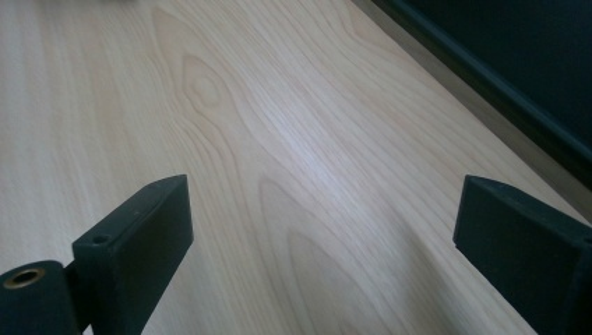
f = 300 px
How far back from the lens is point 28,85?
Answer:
0.202 m
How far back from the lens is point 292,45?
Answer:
0.196 m
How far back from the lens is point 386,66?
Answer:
0.186 m
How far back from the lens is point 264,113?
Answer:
0.176 m
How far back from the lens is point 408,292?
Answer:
0.130 m
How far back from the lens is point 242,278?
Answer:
0.137 m
